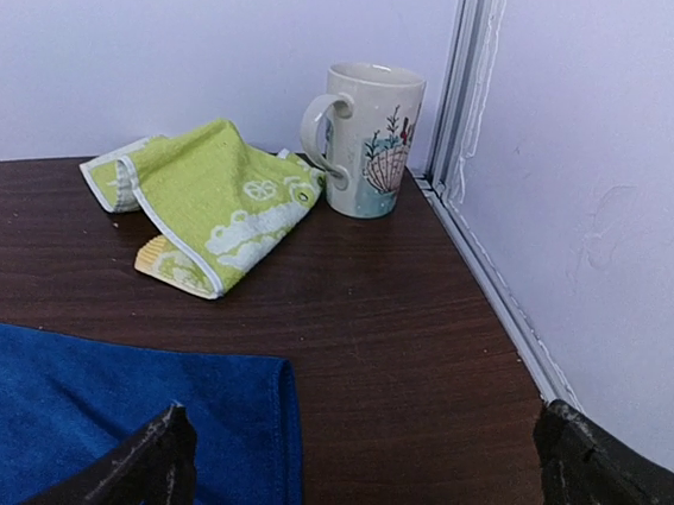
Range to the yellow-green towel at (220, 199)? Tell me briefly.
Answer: The yellow-green towel at (220, 199) sits 33.3 cm from the camera.
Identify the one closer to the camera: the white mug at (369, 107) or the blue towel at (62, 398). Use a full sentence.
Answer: Looking at the white mug at (369, 107) and the blue towel at (62, 398), what sits nearer the lens is the blue towel.
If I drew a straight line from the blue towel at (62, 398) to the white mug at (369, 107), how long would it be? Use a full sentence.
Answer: The distance from the blue towel at (62, 398) to the white mug at (369, 107) is 31.5 cm.
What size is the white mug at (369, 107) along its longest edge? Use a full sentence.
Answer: A ruler laid along the white mug at (369, 107) would read about 15.6 cm.
